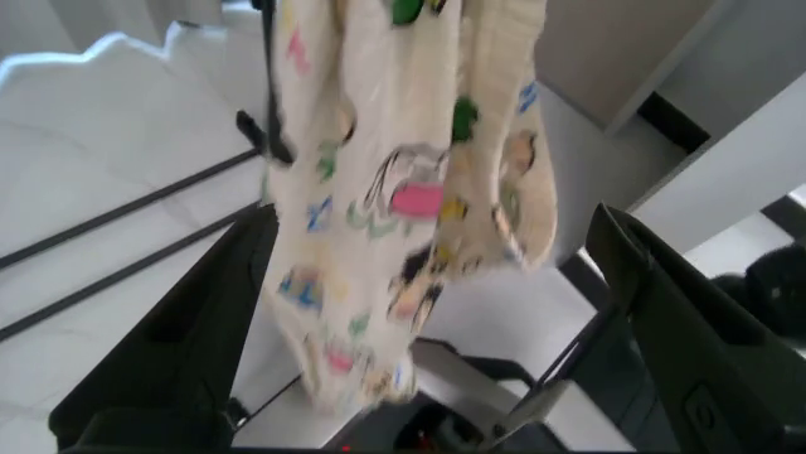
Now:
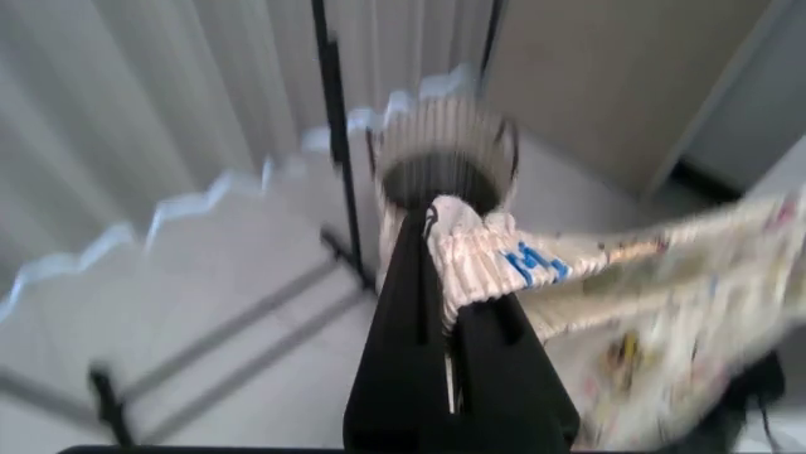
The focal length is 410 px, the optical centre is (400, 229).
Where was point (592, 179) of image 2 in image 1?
[558, 104]
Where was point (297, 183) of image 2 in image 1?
[214, 55]
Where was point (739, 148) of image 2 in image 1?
[717, 86]
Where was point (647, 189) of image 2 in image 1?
[615, 122]
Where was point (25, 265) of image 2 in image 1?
out of view
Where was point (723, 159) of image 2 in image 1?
[696, 98]
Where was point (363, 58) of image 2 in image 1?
out of view
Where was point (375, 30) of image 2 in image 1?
out of view
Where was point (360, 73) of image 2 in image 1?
out of view
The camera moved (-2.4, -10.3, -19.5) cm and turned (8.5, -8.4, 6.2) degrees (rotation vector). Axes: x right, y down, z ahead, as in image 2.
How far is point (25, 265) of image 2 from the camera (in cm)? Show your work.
In image 1: out of view, so can't triangulate
Depth ≈ 120.5 cm
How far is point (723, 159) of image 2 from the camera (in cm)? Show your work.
In image 1: (696, 98)
Lens distortion: small
With the camera's turn undone = (696, 98) rotated by (-8.5, 8.4, -6.2) degrees = (768, 114)
Parallax in x = 768 − 723 = 45 px
Pixels from centre = 768 − 400 = 368 px
Depth = (focal length × move right − pixels from centre × move ahead) / parallax = (410 × (-2.4) − 368 × (-19.5)) / 45 = (-984 − (-7176)) / 45 = 6192 / 45 = 137.6 cm
